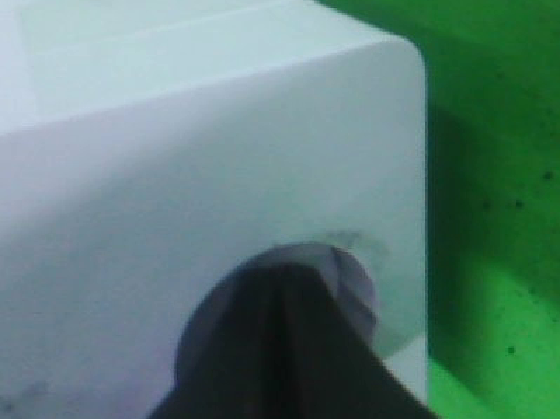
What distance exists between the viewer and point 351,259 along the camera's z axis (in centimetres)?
11.2

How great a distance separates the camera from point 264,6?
122 millimetres

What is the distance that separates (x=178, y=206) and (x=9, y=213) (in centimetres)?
2.1

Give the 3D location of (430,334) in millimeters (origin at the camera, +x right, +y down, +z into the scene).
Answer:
(32, 27, 157)

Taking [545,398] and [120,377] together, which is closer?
[120,377]

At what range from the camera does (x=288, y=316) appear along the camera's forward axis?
10.4 cm

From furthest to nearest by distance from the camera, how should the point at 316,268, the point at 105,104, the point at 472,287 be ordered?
the point at 472,287
the point at 316,268
the point at 105,104

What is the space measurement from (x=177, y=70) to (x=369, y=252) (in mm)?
42

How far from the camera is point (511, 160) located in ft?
0.385

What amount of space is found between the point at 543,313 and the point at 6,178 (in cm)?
8.8

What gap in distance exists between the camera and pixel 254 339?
0.311ft

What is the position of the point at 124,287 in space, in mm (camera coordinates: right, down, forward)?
(-21, 10, 95)

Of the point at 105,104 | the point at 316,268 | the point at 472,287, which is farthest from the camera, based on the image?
the point at 472,287

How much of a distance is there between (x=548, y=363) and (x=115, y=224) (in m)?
0.078

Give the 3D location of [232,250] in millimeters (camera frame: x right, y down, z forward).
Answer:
(-7, 6, 100)

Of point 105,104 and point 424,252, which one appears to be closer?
point 105,104

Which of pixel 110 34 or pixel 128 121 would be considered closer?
pixel 128 121

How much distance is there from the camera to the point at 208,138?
0.093m

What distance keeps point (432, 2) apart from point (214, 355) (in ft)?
0.240

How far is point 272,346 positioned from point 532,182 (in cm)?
5.0

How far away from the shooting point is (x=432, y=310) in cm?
15.3

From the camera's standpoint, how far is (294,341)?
98 millimetres

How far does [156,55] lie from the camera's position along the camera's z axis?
0.335ft
